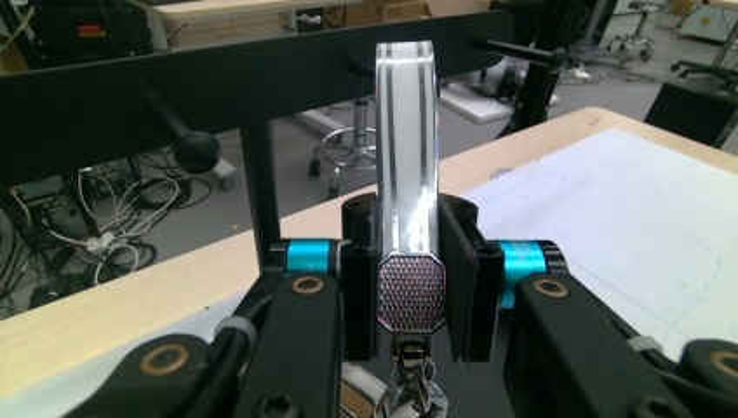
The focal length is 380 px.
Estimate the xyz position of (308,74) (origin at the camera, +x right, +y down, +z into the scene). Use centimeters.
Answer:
(-1.9, -4.4, 12.4)

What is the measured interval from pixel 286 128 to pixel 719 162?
66.65 inches

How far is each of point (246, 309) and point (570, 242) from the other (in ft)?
1.135

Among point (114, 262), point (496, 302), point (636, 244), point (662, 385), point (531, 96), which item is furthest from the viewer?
point (531, 96)

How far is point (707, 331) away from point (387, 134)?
0.325 meters

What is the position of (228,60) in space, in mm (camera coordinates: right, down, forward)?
(-40, -42, 107)

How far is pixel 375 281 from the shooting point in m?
0.076

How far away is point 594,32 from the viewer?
3270 mm

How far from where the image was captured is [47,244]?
114.4cm

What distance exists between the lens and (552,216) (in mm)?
374

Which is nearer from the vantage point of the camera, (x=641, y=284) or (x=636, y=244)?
(x=641, y=284)

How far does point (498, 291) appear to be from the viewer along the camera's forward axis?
72mm

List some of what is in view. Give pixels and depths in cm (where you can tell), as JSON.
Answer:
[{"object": "clear plastic carabiner-style clip", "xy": [404, 175]}, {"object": "black crossbar", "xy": [174, 82], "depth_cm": 10.1}, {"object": "round knob", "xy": [199, 150], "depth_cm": 7.5}, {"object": "small metal swivel", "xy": [409, 384], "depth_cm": 8.7}]

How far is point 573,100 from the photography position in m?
2.507

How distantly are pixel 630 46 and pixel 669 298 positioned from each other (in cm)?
416.8

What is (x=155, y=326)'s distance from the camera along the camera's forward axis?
0.892 ft

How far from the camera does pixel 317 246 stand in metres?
0.083
